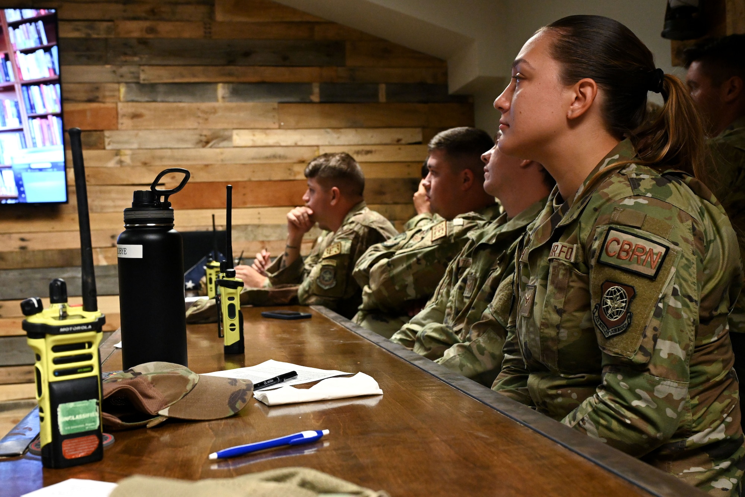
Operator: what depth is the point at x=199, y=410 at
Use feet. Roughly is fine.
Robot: I'd say 4 feet.
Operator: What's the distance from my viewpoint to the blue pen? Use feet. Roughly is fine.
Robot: Roughly 4 feet.
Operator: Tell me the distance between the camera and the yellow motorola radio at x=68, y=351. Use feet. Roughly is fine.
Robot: It's roughly 4 feet from the lens.
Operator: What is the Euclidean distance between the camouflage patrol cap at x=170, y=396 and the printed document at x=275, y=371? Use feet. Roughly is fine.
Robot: Best guess: 1 foot.
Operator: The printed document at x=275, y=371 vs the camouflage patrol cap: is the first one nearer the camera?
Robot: no
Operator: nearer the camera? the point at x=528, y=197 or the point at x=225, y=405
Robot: The nearer one is the point at x=225, y=405.
